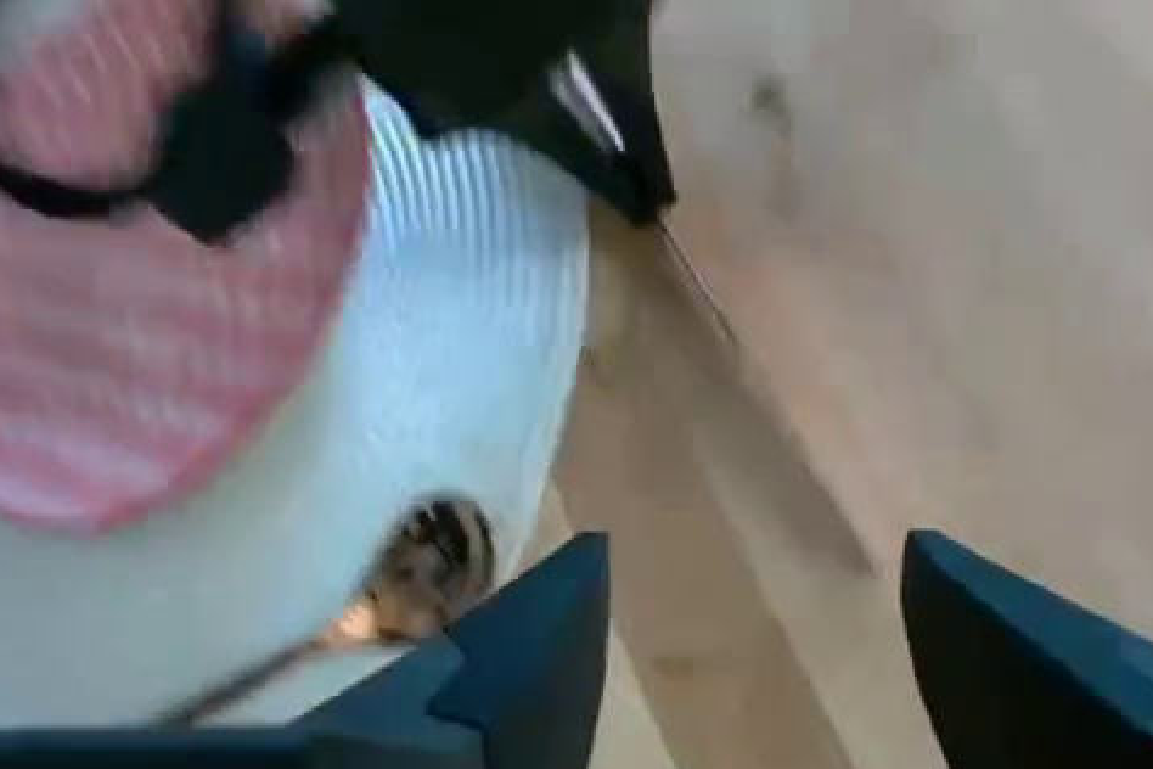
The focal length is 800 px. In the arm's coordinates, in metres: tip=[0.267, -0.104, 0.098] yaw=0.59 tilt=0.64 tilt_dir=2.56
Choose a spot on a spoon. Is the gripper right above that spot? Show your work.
Spoon: at (414, 568)
Going straight down, the gripper lands at: (849, 593)
Offset right in the picture ≈ -0.131 m
Offset up in the picture ≈ 0.008 m
Picture right, in the arm's axes = (cos(yaw), sin(yaw)) = (cos(0.59), sin(0.59)) = (0.831, 0.556)
Picture up, in the arm's axes = (-sin(yaw), cos(yaw)) = (-0.556, 0.831)
Move = offset right * picture right + offset up * picture up = -0.131 * (0.831, 0.556) + 0.008 * (-0.556, 0.831) = (-0.113, -0.066) m
Goal = tip + move = (0.267, -0.104) + (-0.113, -0.066) = (0.154, -0.170) m
Length of the move = sqrt((-0.113)^2 + (-0.066)^2) = 0.131 m
Lined up (within 0.02 m)? 0.131 >= 0.02, so no
